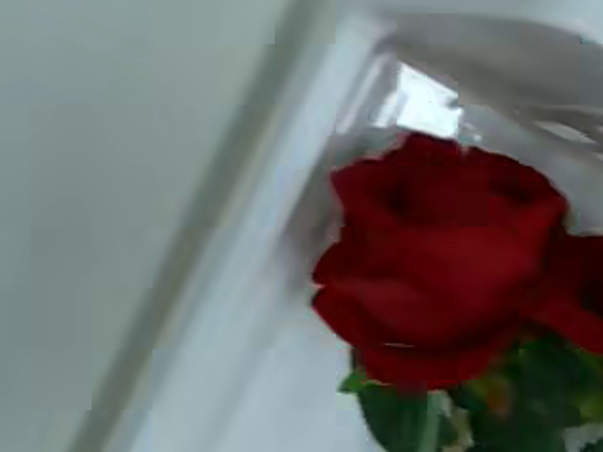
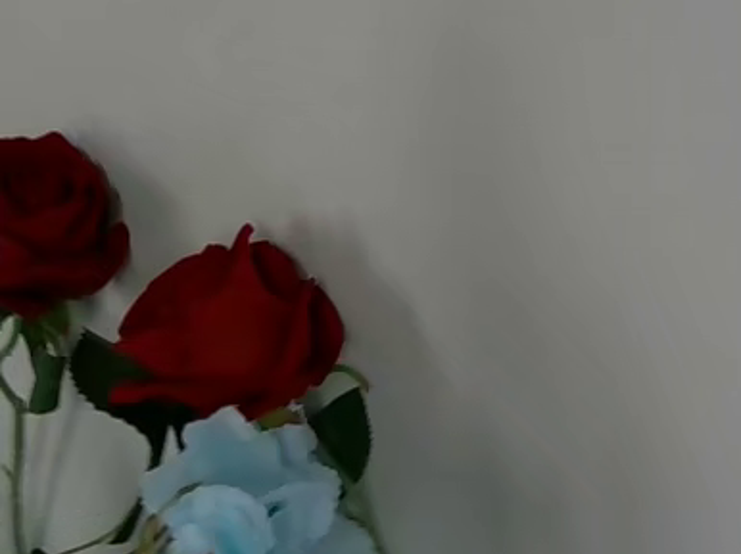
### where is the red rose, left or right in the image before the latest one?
right

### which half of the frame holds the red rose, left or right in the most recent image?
left

